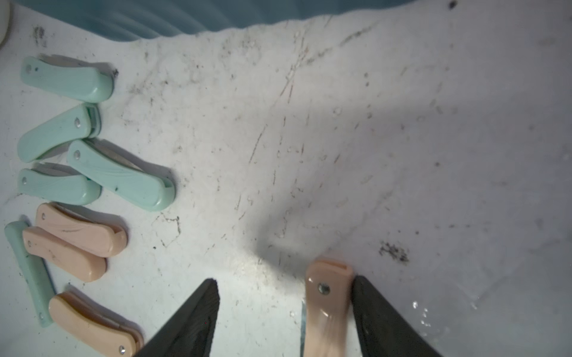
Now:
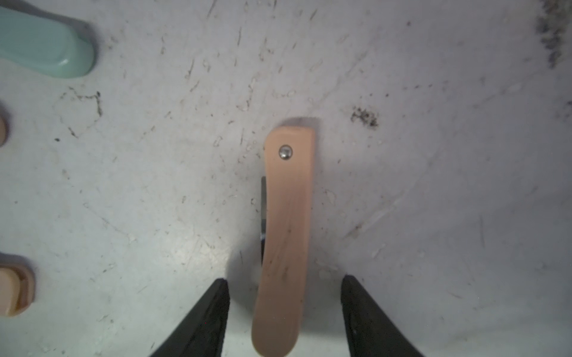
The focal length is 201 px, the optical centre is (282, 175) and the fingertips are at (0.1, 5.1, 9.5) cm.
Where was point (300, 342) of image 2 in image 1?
out of view
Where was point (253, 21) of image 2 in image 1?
[285, 165]
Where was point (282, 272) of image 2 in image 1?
out of view
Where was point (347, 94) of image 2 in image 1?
[374, 229]
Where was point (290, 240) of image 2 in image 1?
out of view
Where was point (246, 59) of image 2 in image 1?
[281, 196]
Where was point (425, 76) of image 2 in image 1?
[459, 216]
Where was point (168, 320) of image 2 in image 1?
out of view
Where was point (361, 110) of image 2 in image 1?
[389, 245]
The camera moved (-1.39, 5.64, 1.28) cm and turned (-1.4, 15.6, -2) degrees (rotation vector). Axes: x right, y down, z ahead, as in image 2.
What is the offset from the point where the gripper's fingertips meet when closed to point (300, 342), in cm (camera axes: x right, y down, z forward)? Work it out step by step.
Match in image 1: out of view, so can't triangulate
Depth ≈ 10.2 cm
Right of the camera ≈ 0.9 cm
Down from the camera ≈ 7.9 cm
Offset = (right, down, depth) − fingertips = (0.9, 7.9, 10.2) − (0.1, 5.1, 9.5) = (0.8, 2.8, 0.7) cm
Between the fingers? no
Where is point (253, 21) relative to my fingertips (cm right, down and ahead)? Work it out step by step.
Match in image 1: (285, 165)
Lens distortion: small
Corrected for the turn = (285, 165) rotated by (1.4, -15.6, 2) degrees = (230, 159)
Disparity in y = 159 − 21 = 138 px
Pixels from centre = 159 − 175 = -16 px
Depth = (focal length × move down − pixels from centre × move ahead) / disparity = (201 × 5.64 − (-16) × 1.28) / 138 = (1133.64 − (-20.48)) / 138 = 1154.12 / 138 = 8.4 cm
Right of the camera ≈ -1.2 cm
Down from the camera ≈ -6.1 cm
Offset = (right, down, depth) − fingertips = (-1.2, -6.1, 8.4) − (0.1, 5.1, 9.5) = (-1.3, -11.2, -1.1) cm
Between the fingers? no
